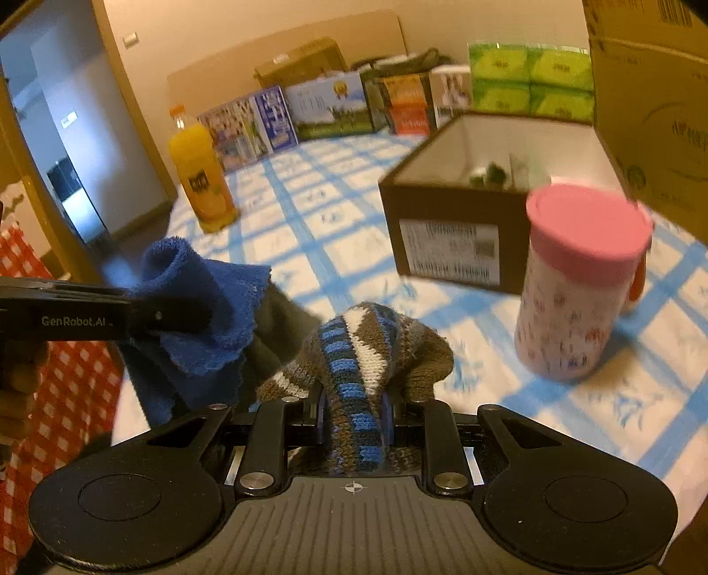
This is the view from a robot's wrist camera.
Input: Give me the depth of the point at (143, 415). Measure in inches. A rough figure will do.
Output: The camera is 12 in from the point at (143, 415).
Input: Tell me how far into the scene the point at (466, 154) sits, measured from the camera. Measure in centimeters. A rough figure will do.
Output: 53 cm.
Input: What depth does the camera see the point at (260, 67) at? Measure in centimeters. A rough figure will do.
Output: The depth is 127 cm.
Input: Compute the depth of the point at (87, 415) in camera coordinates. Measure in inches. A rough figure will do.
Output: I'd say 23 in.
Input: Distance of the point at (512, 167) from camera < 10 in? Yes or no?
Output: no
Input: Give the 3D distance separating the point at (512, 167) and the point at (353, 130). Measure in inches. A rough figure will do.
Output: approx 24 in
